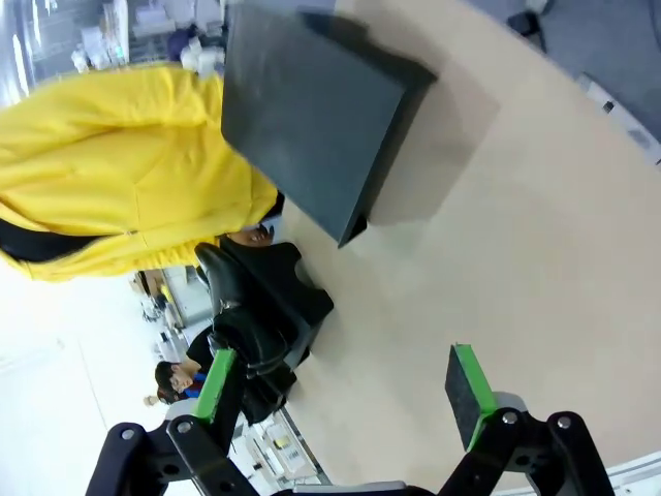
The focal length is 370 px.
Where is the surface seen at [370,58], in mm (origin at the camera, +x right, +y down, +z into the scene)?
(35, -178, 304)

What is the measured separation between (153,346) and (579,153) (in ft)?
17.124

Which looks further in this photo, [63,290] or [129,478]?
[63,290]

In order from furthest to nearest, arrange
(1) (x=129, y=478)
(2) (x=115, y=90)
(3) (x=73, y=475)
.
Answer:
1. (3) (x=73, y=475)
2. (2) (x=115, y=90)
3. (1) (x=129, y=478)

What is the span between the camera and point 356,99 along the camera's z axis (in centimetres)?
32.0

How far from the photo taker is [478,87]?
0.948ft

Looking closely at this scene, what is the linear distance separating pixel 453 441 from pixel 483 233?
0.314 metres

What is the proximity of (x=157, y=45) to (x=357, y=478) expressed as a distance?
3.784 metres

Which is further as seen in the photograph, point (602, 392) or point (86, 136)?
point (86, 136)

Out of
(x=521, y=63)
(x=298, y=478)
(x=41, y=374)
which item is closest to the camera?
(x=521, y=63)

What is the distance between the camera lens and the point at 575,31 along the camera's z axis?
728 mm

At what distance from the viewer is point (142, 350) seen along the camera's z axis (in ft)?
14.752

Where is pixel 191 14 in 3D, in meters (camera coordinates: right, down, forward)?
(-1.262, -2.171, 2.721)

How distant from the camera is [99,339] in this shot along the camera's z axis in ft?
14.203

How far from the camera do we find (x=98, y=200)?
22.45 inches

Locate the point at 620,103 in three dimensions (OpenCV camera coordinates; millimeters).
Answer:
(759, -399, 713)

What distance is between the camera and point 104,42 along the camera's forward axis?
311.7 cm

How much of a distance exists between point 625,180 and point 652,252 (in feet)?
0.187

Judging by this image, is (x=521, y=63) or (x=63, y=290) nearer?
(x=521, y=63)

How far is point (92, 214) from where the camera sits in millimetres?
576

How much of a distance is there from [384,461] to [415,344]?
352 mm

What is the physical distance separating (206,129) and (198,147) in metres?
0.037

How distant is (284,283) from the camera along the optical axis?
646 mm
